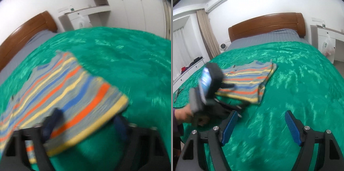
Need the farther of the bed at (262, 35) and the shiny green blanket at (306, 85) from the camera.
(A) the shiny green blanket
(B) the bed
B

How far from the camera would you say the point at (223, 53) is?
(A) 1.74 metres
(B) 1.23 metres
B

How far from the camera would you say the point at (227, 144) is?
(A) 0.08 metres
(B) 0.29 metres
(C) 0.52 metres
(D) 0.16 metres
D

